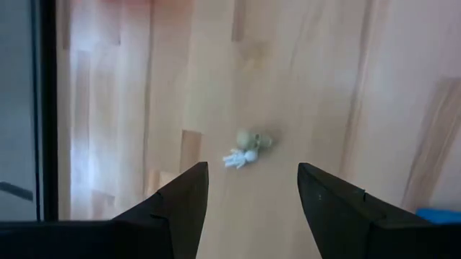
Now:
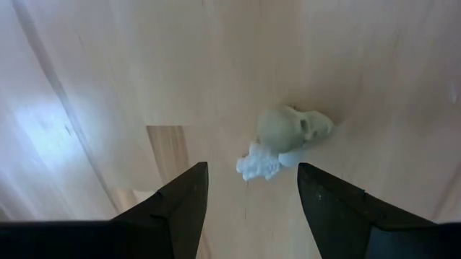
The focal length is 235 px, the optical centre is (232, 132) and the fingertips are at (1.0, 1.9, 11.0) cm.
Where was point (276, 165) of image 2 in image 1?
[243, 159]
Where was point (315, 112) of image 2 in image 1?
[264, 133]
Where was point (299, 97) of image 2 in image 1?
[259, 124]
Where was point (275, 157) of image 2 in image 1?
[243, 155]
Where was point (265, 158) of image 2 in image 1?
[238, 154]
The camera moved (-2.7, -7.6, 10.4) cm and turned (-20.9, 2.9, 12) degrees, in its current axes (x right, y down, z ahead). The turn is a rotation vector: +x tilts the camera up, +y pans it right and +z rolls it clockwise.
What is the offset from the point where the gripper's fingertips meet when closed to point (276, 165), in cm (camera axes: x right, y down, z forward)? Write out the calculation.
Match in image 1: (243, 159)
Lens distortion: small
With the camera's turn undone = (243, 159) rotated by (20.9, -2.9, -12) degrees = (227, 71)
Shift in y = 71 - 165 = -94 px
Pixels from centre = 71 - 132 = -61 px
Depth = (focal length * move down - pixels from centre * move ahead) / shift = (235 * (-7.6) - (-61) * 10.4) / (-94) = (-1786 - (-634.4)) / (-94) = -1151.6 / (-94) = 12.3 cm
Right of the camera = (x - centre x) * depth / focal length = (276 - 232) * 12.3 / 235 = 2.3 cm
Down from the camera = (y - centre y) * depth / focal length = (165 - 132) * 12.3 / 235 = 1.7 cm
From the fingertips = (right, down, depth) - fingertips = (2.3, 1.7, 12.3) - (1.0, 1.9, 11.0) = (1.3, -0.2, 1.3) cm
Between the fingers? maybe
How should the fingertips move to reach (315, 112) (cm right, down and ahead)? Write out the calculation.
Match in image 1: (264, 133)
Lens distortion: small
With the camera's turn undone = (264, 133) rotated by (20.9, -2.9, -12) degrees = (244, 38)
Shift in y = 38 - 112 = -74 px
Pixels from centre = 38 - 132 = -94 px
Depth = (focal length * move down - pixels from centre * move ahead) / shift = (235 * (-7.6) - (-94) * 10.4) / (-74) = (-1786 - (-977.6)) / (-74) = -808.4 / (-74) = 10.9 cm
Right of the camera = (x - centre x) * depth / focal length = (315 - 232) * 10.9 / 235 = 3.8 cm
Down from the camera = (y - centre y) * depth / focal length = (112 - 132) * 10.9 / 235 = -0.9 cm
From the fingertips = (right, down, depth) - fingertips = (3.8, -0.9, 10.9) - (1.0, 1.9, 11.0) = (2.8, -2.8, -0.1) cm
Between the fingers? no
